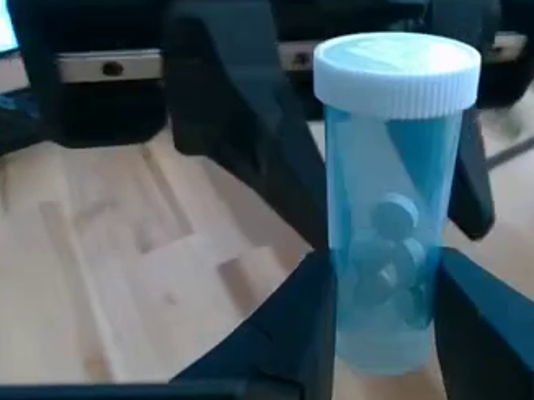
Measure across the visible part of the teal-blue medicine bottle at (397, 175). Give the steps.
True span ≈ 6.7 cm
Edges: (397, 33), (397, 373)
Span in the image = 373 - 33 = 340 px
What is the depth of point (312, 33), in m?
0.180
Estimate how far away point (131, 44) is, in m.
0.164
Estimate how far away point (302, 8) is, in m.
0.173
